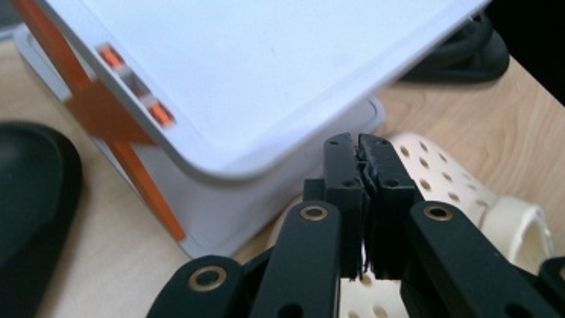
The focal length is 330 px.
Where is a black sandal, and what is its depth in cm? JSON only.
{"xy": [29, 203], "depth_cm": 20.7}
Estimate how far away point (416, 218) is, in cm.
7.1
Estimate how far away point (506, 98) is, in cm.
46.1
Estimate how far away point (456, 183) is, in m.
0.270
